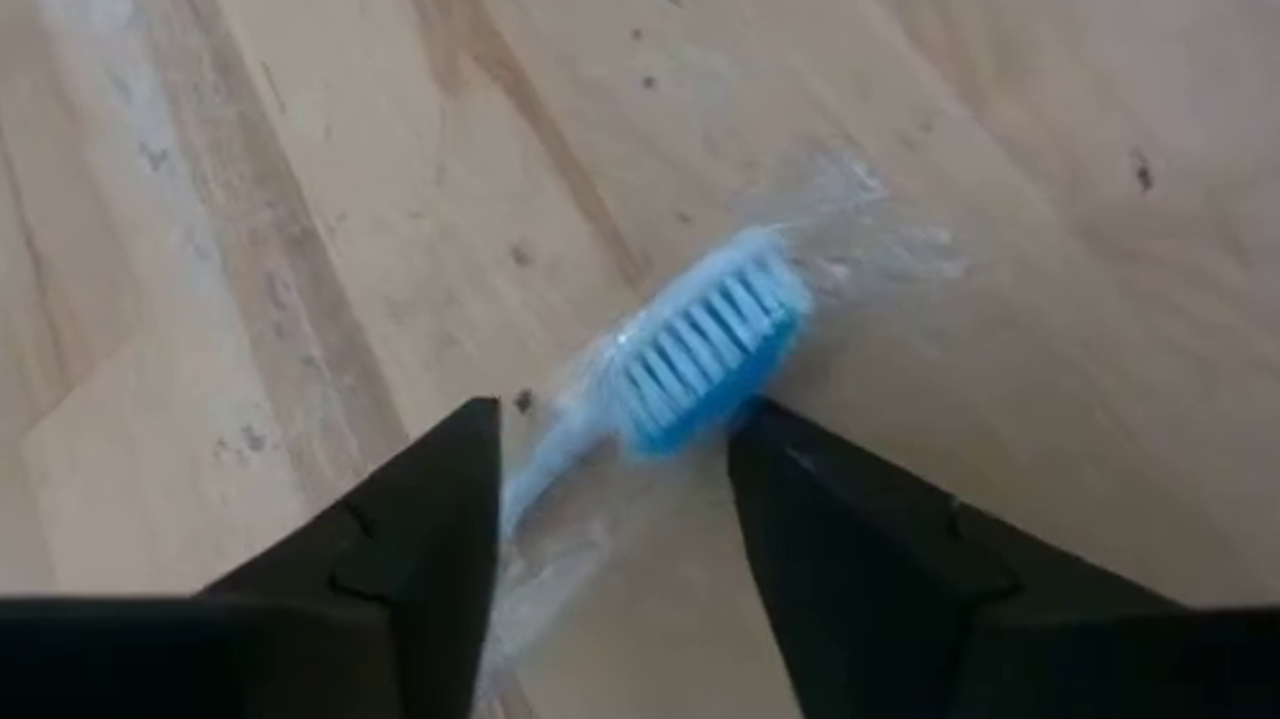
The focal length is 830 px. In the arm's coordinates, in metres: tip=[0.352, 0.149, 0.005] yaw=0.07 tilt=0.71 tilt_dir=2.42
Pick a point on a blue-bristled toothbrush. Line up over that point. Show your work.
Blue-bristled toothbrush: at (700, 345)
Spot straight below the gripper: (616, 427)
Gap right in the picture ≈ 0.013 m
Gap up in the picture ≈ 0.010 m
Picture right, in the arm's axes = (cos(yaw), sin(yaw)) = (cos(0.07), sin(0.07)) = (0.998, 0.070)
Picture up, in the arm's axes = (-sin(yaw), cos(yaw)) = (-0.070, 0.998)
Move = gap right × picture right + gap up × picture up = 0.013 × (0.998, 0.070) + 0.010 × (-0.070, 0.998) = (0.012, 0.011) m
Target = tip + move = (0.352, 0.149) + (0.012, 0.011) = (0.364, 0.160) m
Distance to move = √(0.012² + 0.011²) = 0.016 m
Lined up already (within 0.02 m)? 0.016 < 0.02, so yes
